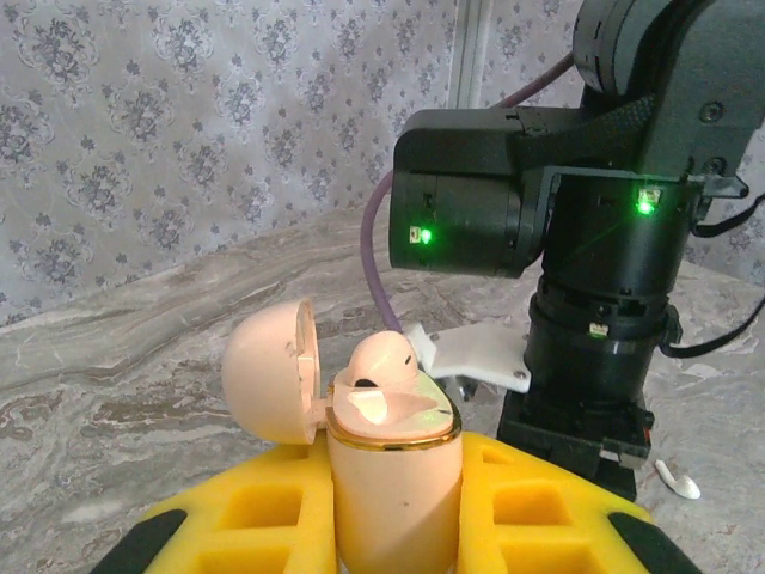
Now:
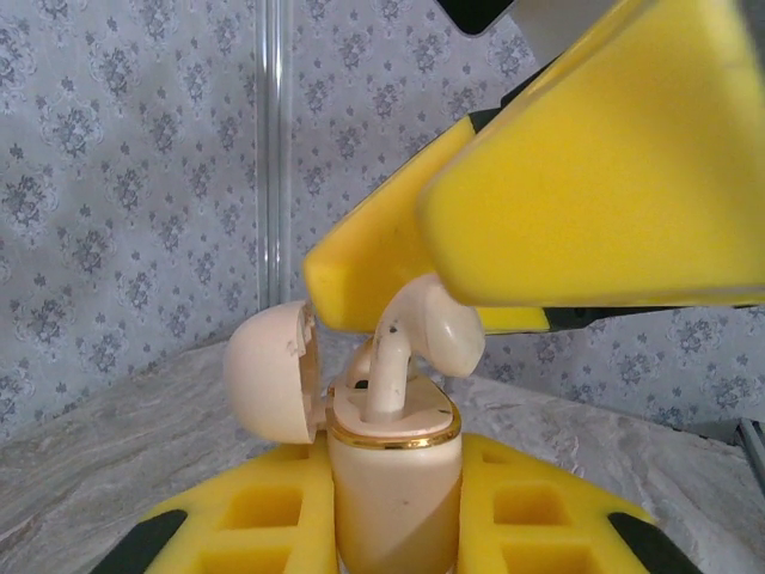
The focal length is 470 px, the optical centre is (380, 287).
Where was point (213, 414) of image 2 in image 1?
hidden
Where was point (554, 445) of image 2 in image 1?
[728, 316]
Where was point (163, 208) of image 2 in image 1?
[371, 60]
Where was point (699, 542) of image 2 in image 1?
out of view
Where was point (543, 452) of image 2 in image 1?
[714, 319]
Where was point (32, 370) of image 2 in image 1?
[270, 186]
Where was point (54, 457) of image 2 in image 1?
[287, 250]
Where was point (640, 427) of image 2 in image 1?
out of view
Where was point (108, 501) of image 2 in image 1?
[326, 282]
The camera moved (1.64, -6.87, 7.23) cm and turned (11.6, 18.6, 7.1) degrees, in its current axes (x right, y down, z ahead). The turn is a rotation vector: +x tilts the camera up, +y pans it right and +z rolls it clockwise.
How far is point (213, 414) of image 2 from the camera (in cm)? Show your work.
Match in image 1: hidden, so can't triangulate
Depth by eye: about 52.3 cm
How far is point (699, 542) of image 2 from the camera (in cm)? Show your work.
Match in image 1: out of view, so can't triangulate
Depth by eye: about 41.2 cm
